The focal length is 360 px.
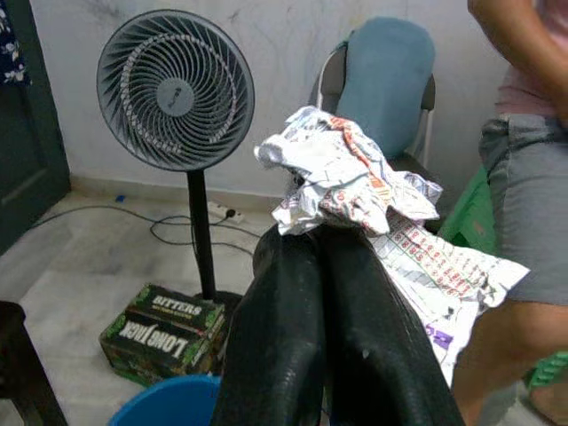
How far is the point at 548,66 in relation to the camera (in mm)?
639

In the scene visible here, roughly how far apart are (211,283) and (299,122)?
84.2 centimetres

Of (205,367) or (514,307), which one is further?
(205,367)

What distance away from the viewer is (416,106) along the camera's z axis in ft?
3.869

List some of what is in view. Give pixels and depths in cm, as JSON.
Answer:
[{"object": "crumpled printed paper", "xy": [356, 187], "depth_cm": 7.6}, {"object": "white chair", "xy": [333, 79], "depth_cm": 119.3}]

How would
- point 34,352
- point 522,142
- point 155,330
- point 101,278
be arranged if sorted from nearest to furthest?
point 34,352, point 522,142, point 155,330, point 101,278

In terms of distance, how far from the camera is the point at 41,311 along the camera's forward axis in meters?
0.953

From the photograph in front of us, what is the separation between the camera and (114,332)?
0.804 m

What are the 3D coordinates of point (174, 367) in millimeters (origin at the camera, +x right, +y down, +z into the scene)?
(-227, 333, 741)

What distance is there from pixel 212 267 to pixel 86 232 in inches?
24.93

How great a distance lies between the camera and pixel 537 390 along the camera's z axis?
900 mm

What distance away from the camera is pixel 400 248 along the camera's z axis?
0.101 meters

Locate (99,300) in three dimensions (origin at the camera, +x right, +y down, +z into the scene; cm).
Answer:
(-52.3, 26.2, 101.2)

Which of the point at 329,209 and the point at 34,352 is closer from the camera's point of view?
the point at 329,209

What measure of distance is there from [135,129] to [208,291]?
1.507 feet

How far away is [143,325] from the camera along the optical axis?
0.816 metres

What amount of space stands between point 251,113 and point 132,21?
0.222 metres

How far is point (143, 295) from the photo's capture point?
882 millimetres
